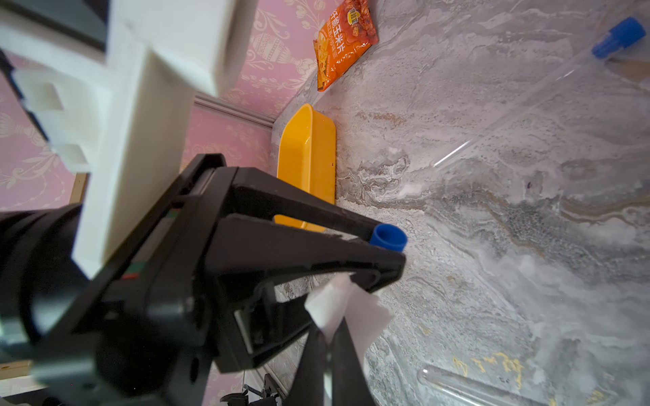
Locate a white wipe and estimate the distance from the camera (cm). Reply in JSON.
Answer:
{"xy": [362, 312], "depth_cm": 9.7}

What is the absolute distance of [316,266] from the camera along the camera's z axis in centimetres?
8.6

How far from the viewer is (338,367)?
6.8cm

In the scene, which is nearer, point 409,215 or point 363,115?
point 409,215

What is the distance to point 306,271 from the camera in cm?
8.4

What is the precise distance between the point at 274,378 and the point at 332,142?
0.55 meters

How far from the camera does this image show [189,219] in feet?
0.26

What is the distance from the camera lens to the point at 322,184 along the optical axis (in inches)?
16.20

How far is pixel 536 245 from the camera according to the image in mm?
183

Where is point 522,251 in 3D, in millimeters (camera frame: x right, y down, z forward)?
(165, 41, 190)

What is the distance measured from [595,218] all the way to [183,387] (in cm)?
25.1

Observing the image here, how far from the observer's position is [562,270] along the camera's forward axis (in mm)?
169

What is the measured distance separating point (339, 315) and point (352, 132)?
1.210 feet

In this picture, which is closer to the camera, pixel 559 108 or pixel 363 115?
pixel 559 108

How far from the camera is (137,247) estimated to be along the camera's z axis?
7.1 cm

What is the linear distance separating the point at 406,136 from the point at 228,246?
291 millimetres

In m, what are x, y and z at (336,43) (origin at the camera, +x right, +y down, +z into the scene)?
(0.021, -0.274, 0.430)
